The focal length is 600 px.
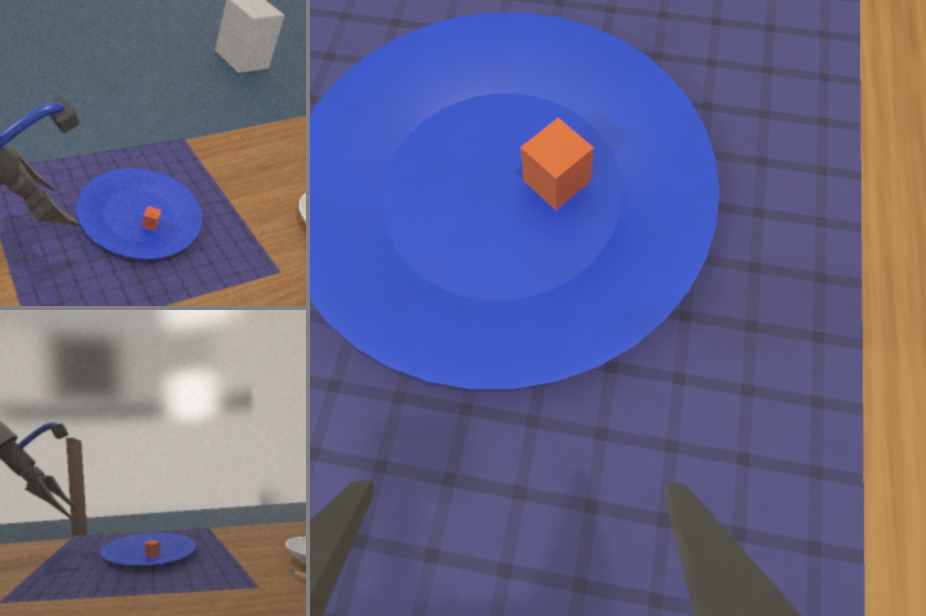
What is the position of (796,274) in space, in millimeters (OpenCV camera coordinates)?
(85, -16, 301)

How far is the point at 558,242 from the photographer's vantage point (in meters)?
0.291

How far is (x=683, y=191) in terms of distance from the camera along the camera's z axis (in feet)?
0.976

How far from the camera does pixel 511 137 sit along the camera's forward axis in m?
0.311

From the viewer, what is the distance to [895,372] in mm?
288

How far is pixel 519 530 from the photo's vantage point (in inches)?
9.67

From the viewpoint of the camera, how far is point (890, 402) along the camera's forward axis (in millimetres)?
283

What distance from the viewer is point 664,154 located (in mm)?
306

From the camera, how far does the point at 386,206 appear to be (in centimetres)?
28.9

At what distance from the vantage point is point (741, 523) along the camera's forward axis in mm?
257
